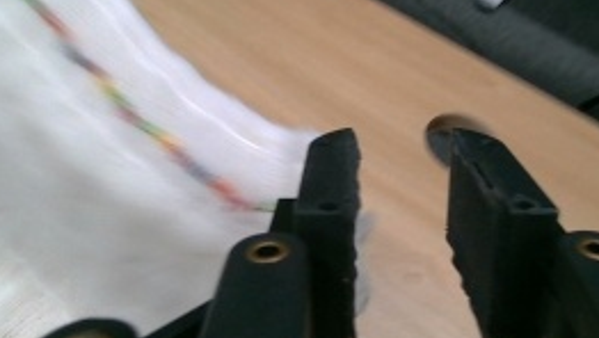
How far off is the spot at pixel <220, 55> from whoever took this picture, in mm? 319 mm
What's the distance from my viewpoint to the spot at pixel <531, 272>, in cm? 7.2 cm
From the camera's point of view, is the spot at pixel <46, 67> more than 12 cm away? Yes
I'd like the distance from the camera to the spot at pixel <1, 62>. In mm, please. 292 mm
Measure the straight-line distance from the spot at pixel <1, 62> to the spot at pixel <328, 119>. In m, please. 0.184 m
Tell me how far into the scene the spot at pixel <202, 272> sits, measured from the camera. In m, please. 0.238 m
